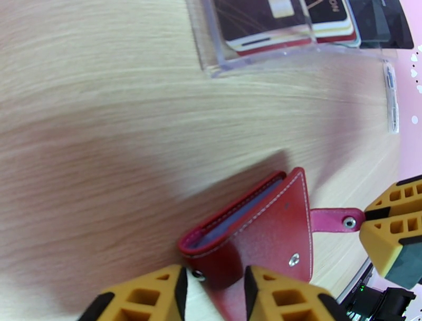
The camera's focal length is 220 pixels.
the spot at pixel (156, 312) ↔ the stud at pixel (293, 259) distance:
9.3 centimeters.
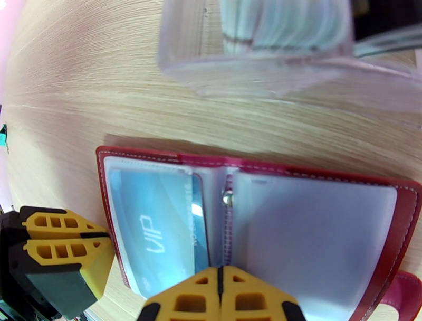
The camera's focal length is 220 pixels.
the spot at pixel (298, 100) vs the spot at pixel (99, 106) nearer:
The spot at pixel (298, 100).
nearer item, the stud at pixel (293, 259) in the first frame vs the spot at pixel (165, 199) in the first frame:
The spot at pixel (165, 199) in the first frame.
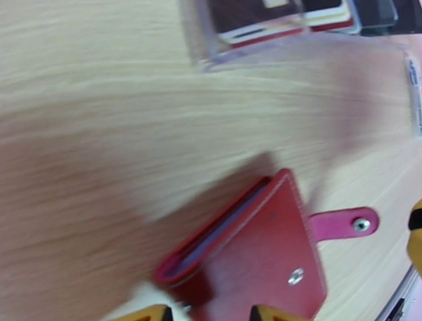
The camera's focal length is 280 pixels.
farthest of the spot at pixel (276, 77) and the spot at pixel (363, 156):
The spot at pixel (363, 156).
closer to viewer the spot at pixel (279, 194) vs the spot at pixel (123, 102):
The spot at pixel (123, 102).
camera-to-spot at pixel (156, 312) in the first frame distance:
5.5 centimeters.
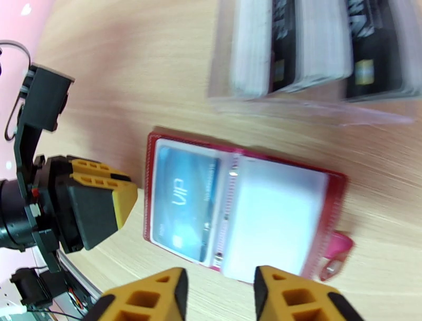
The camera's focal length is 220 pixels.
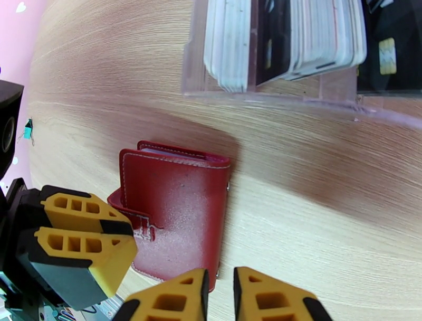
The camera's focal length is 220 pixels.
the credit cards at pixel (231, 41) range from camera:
6.3 centimeters.
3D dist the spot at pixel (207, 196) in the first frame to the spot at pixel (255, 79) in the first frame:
6.3 centimeters.
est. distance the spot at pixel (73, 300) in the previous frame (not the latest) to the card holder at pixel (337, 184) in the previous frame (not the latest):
58.7 centimeters.
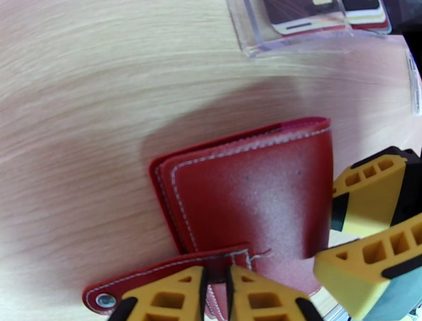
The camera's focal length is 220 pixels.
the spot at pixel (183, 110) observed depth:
8.3 centimeters.
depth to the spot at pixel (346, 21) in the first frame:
5.7 centimeters.
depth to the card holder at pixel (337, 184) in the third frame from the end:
12.7 centimeters.
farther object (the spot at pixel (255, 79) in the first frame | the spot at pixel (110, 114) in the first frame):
The spot at pixel (255, 79) in the first frame.
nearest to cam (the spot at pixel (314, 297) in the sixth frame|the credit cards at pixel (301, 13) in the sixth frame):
The credit cards at pixel (301, 13) in the sixth frame.
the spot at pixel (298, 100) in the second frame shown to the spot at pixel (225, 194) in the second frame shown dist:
4.4 centimeters.
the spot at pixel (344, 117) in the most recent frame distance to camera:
13.2 centimeters.
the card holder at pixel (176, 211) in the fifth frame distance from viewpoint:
13.4 centimeters.
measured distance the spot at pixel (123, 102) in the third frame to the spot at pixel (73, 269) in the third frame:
6.3 centimeters.
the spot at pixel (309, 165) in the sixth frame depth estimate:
8.1 centimeters.
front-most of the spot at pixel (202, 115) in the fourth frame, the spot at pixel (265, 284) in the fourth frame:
The spot at pixel (265, 284) in the fourth frame.
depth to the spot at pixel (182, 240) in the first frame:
9.0 centimeters.
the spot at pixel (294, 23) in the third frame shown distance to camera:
9.2 centimeters.
